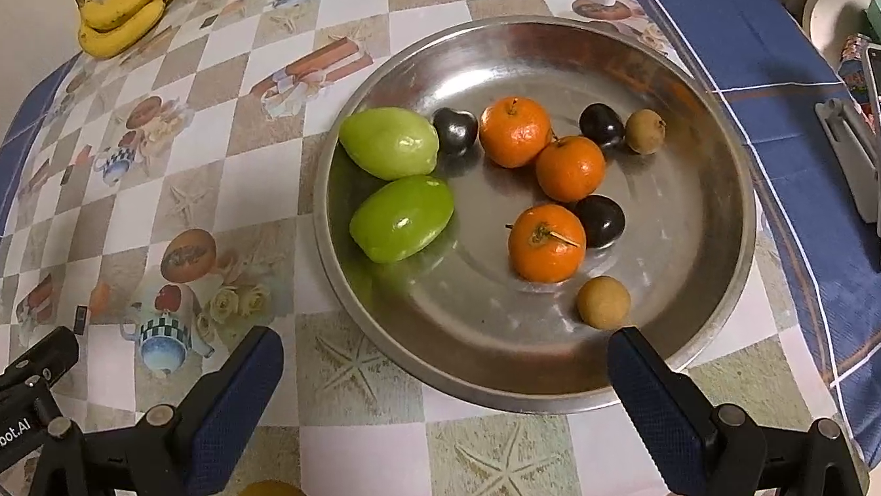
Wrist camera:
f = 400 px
What's the overall length of the green fruit near (409, 212)? (Unit: cm) -> 5.2 cm end to end.
For my lab report, what is the width of the green fruit near (409, 212)? (Unit: cm) -> About 3.5 cm.
the depth at the green fruit near (409, 212)? (Unit: cm) -> About 19.0 cm from the camera.
